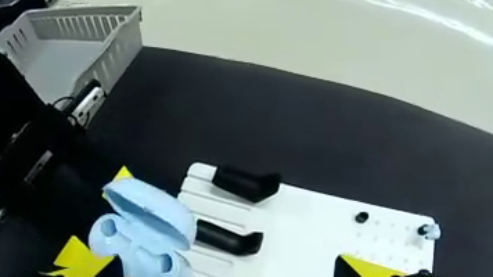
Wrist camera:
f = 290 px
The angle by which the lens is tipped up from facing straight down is 34°.
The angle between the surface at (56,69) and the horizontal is 1°.
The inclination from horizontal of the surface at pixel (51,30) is 79°.
